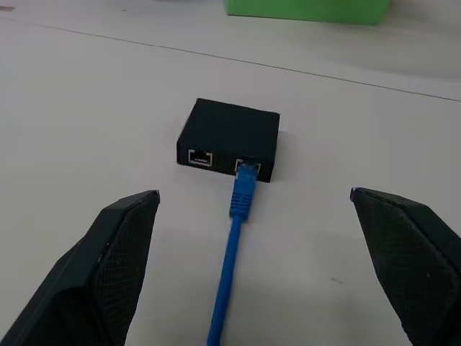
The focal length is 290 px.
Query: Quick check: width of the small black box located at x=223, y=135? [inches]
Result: 2.1 in
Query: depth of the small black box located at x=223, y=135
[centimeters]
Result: 16.4 cm
